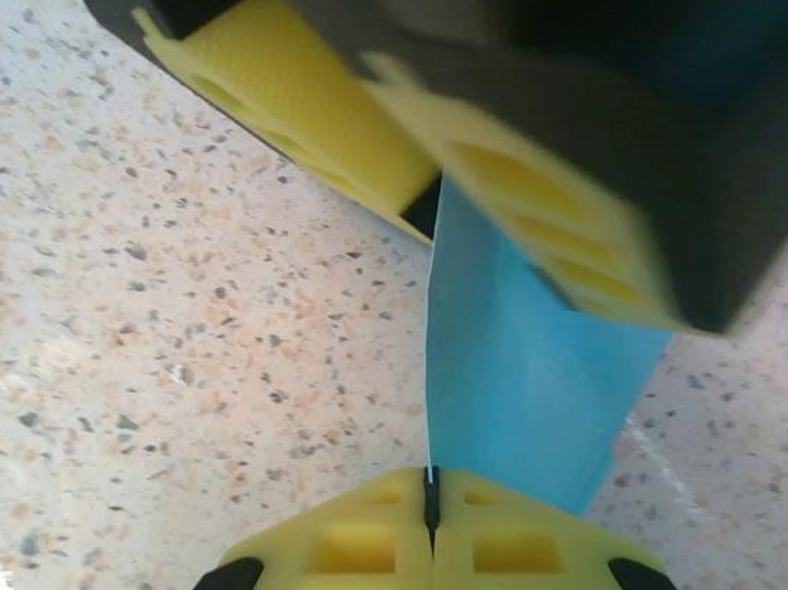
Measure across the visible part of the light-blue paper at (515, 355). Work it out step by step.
Physical span ≈ 5.6 cm
Opposite edges: (428, 315), (630, 408)
Span in the image = √((630 - 428)² + (408 - 315)²) = 222 px
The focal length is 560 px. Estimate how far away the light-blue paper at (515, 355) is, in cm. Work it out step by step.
Depth = focal length · physical span / span in the image = 560 · 5.6 / 222 = 14.1 cm
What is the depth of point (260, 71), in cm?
6.7
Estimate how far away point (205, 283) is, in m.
0.125
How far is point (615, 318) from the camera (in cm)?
7.7
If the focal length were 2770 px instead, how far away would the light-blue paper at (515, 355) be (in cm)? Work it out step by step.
Depth = focal length · physical span / span in the image = 2770 · 5.6 / 222 = 69.9 cm
